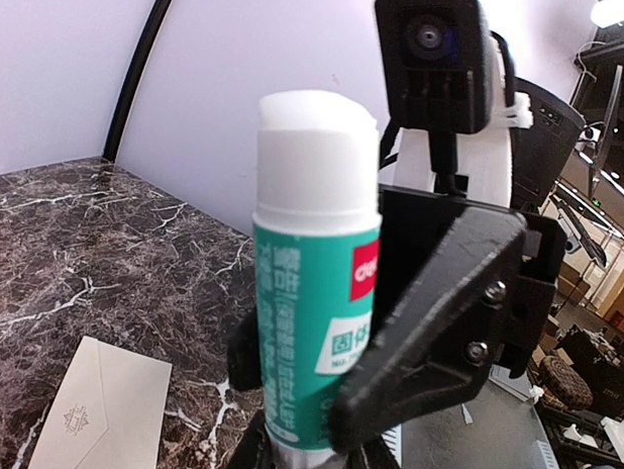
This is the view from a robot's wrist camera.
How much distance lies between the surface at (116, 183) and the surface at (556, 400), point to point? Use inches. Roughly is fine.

Close to 67 inches.

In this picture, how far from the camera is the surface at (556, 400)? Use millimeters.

1063 millimeters or so.

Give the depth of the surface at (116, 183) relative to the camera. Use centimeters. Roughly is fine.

Maybe 69 centimeters.

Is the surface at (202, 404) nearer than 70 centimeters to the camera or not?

Yes

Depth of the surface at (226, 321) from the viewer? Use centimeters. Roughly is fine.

Looks like 47 centimeters.

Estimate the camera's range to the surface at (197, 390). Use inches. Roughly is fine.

Looks like 13 inches.

